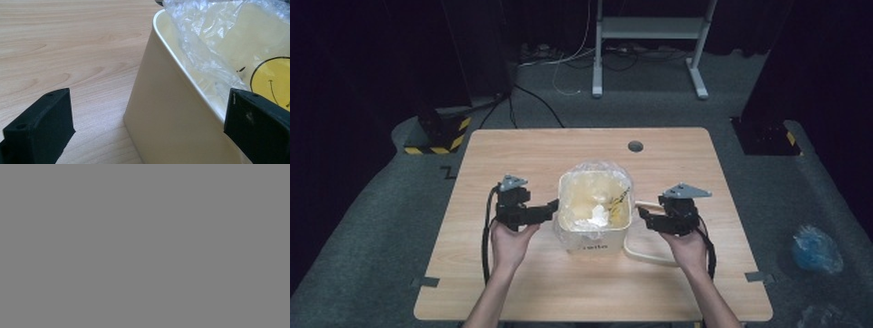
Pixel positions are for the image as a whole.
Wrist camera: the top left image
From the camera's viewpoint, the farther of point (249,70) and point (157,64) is point (249,70).
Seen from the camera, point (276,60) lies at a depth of 8.2 inches.
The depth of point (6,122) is 7.9 inches.
